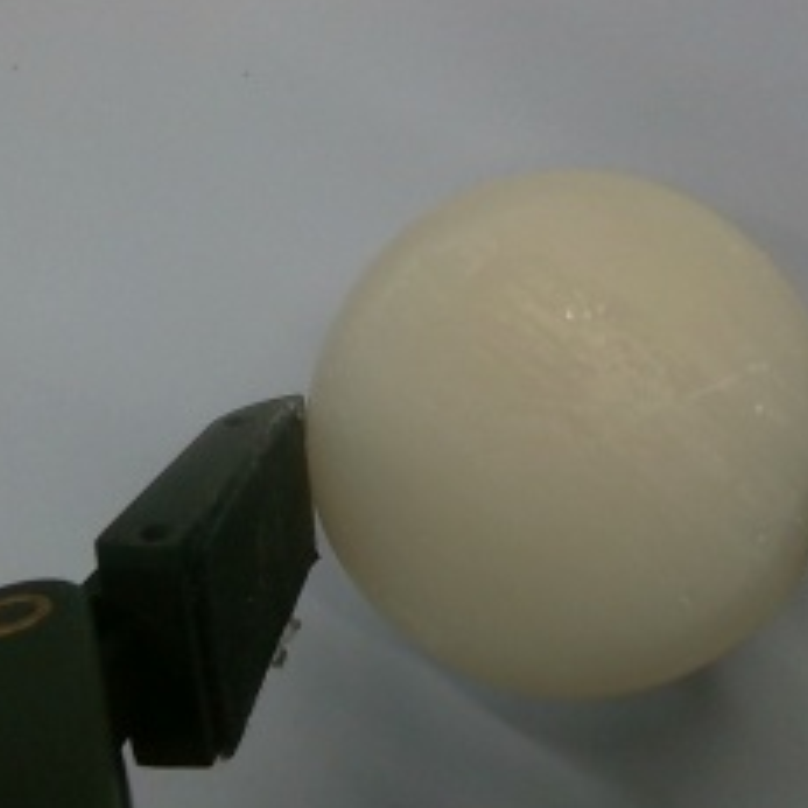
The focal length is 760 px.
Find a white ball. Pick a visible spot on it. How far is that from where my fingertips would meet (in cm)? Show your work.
Where the fingertips would meet: at (566, 449), depth ≈ 11.2 cm
White ball: at (571, 417), depth ≈ 7.6 cm
Ahead = object depth - fingertip depth = 7.6 - 11.2 = -3.6 cm
Right of the fingertips ≈ -0.2 cm
Down from the fingertips ≈ -0.5 cm
Total distance = √(ahead² + right² + down²) = √((-3.6)² + (-0.2)² + (-0.5)²) = 3.6 cm
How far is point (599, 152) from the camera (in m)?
0.127
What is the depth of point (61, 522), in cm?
12.4
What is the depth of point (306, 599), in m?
0.119
